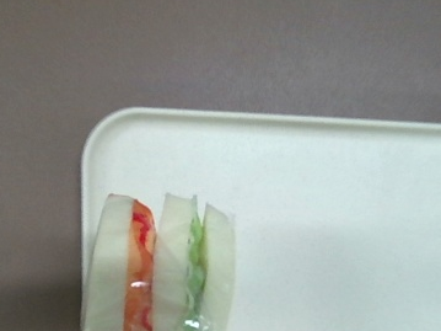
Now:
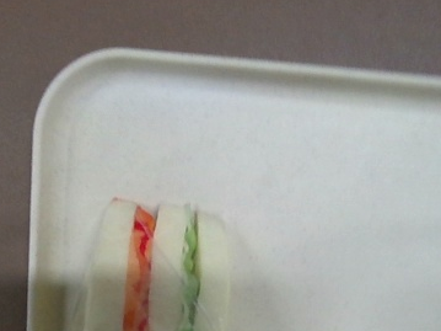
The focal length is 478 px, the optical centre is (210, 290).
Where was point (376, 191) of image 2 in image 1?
[307, 190]
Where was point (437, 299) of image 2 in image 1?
[351, 258]
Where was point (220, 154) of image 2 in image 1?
[205, 172]
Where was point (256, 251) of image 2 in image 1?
[232, 234]
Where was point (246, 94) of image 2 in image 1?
[220, 132]
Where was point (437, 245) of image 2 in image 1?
[349, 223]
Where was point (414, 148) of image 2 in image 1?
[330, 161]
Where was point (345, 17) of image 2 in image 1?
[281, 79]
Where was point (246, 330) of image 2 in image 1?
[229, 287]
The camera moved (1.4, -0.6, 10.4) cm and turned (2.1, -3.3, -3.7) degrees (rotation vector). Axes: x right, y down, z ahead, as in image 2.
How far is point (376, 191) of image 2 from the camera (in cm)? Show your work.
Match in image 1: (307, 190)
Lens distortion: small
Corrected for the turn = (307, 190) rotated by (-2.1, 3.3, 3.7) degrees = (341, 214)
Parallax in x = 341 - 376 = -35 px
Pixels from centre = 341 - 210 = 131 px
Depth = (focal length × move right - pixels from centre × move ahead) / parallax = (478 × 1.4 - 131 × 10.4) / (-35) = (669.2 - 1362.4) / (-35) = -693.2 / (-35) = 19.8 cm
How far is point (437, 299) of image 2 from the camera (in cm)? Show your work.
Match in image 1: (351, 258)
Lens distortion: small
Corrected for the turn = (351, 258) rotated by (-2.1, 3.3, 3.7) degrees = (382, 285)
Parallax in x = 382 - 437 = -55 px
Pixels from centre = 382 - 210 = 172 px
Depth = (focal length × move right - pixels from centre × move ahead) / parallax = (478 × 1.4 - 172 × 10.4) / (-55) = (669.2 - 1788.8) / (-55) = -1119.6 / (-55) = 20.4 cm
